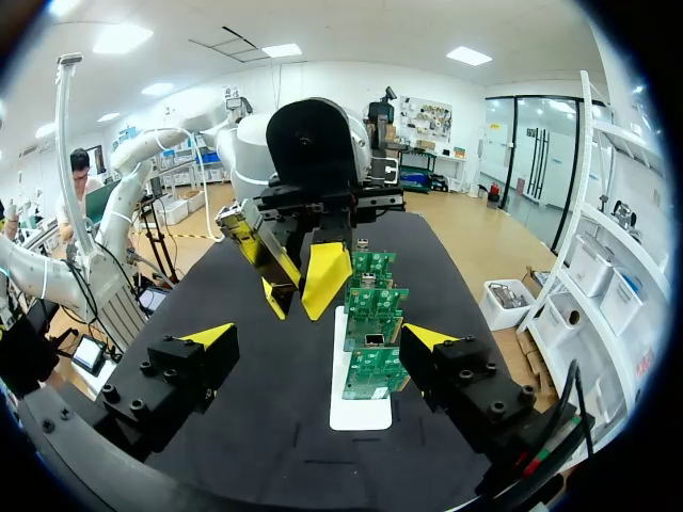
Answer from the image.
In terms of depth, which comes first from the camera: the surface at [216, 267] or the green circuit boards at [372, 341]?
The green circuit boards at [372, 341]
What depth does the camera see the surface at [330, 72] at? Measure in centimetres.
316.7 cm
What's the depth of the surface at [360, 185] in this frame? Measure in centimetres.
18.3 cm
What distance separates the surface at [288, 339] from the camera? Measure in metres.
0.342 m
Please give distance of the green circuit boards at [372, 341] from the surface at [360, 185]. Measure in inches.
5.3 in
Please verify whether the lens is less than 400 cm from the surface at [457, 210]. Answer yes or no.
Yes
